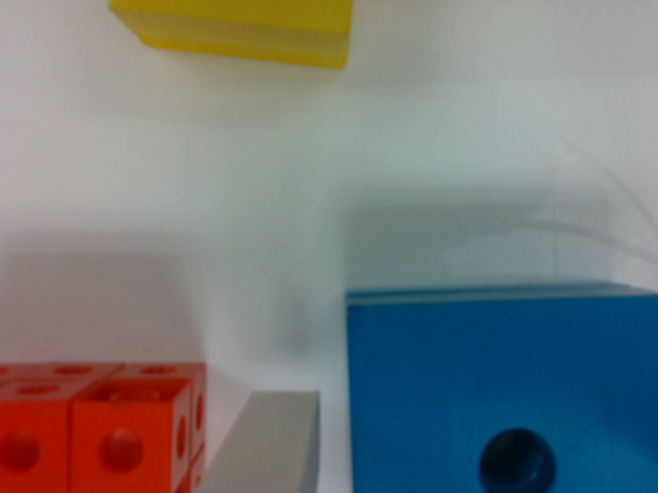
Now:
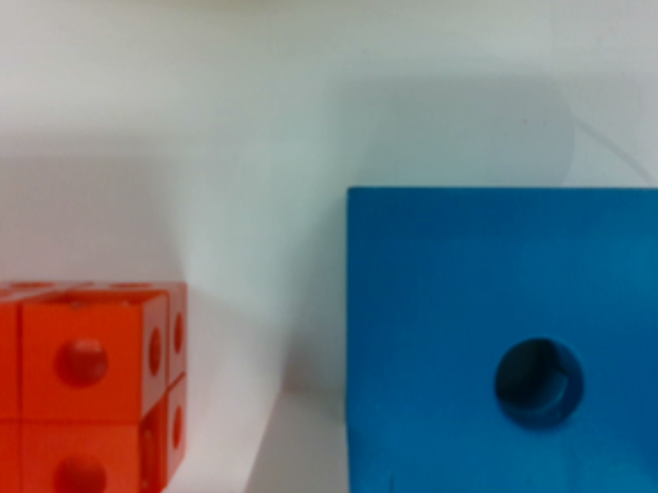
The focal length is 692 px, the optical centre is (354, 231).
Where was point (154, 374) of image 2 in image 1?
[180, 456]
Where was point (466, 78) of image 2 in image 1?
[453, 182]
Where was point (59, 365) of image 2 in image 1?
[102, 453]
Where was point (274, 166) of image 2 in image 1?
[284, 260]
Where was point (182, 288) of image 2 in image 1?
[202, 369]
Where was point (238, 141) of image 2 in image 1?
[252, 238]
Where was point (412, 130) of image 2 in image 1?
[405, 228]
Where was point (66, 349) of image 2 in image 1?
[108, 439]
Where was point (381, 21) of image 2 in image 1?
[378, 133]
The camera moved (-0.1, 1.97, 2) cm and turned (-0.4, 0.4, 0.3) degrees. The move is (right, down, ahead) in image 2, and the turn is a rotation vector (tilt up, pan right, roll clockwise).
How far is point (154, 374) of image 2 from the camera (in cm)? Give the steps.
Match in image 1: (180, 456)
Lens distortion: small
With the camera's turn undone = (180, 456) rotated by (0.4, -0.4, -0.3) degrees = (176, 452)
Disparity in y = 452 - 374 = 78 px
Pixels from centre = 452 - 231 = 221 px
Depth = (focal length · move down - pixels from centre · move ahead) / disparity = (692 · 1.97 - 221 · 2) / 78 = (1363.24 - 442) / 78 = 921.24 / 78 = 11.8 cm
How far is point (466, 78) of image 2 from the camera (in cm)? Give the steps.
Match in image 1: (453, 182)
Lens distortion: small
With the camera's turn undone = (453, 182) rotated by (0.4, -0.4, -0.3) degrees = (448, 177)
Disparity in y = 177 - 78 = 99 px
Pixels from centre = 177 - 231 = -54 px
Depth = (focal length · move down - pixels from centre · move ahead) / disparity = (692 · 1.97 - (-54) · 2) / 99 = (1363.24 - (-108)) / 99 = 1471.24 / 99 = 14.9 cm
